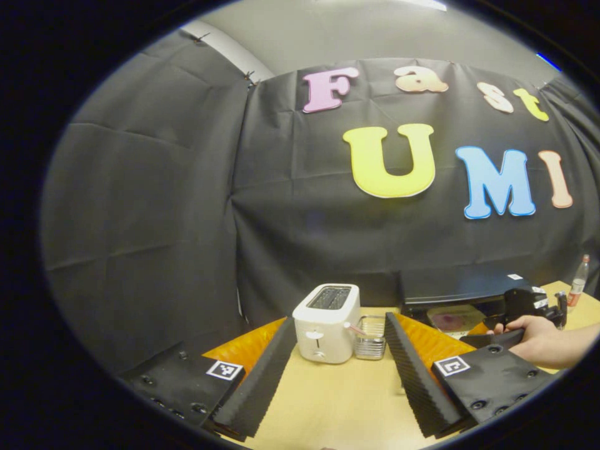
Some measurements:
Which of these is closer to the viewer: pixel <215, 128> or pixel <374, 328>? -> pixel <374, 328>
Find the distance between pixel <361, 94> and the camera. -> 712 millimeters
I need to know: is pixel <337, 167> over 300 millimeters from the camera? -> yes
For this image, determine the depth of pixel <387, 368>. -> 320 millimeters
